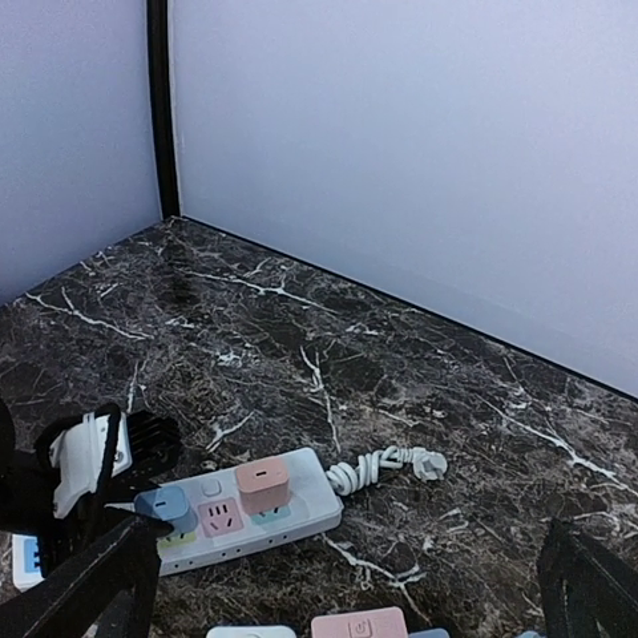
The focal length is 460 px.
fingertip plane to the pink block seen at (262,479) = 0.192 meters.
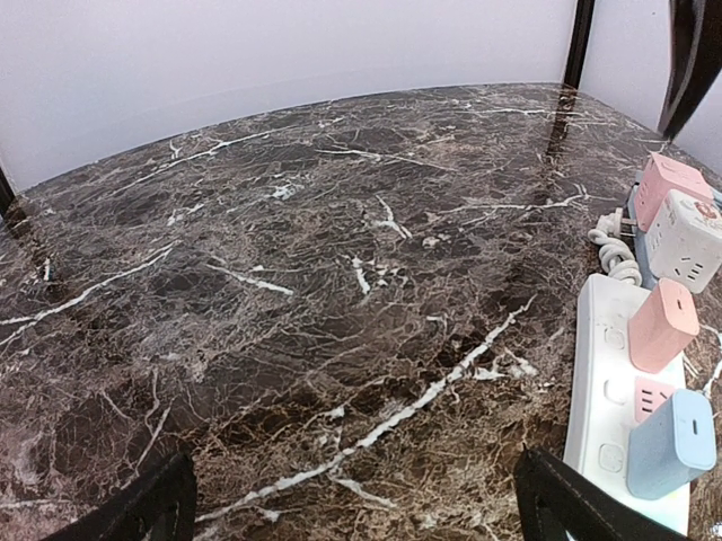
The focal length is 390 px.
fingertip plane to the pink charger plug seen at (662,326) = 0.078 meters.
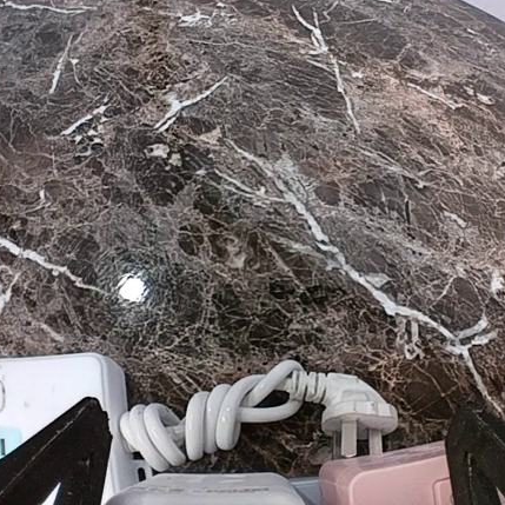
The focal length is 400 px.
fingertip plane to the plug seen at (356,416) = 0.040 meters.
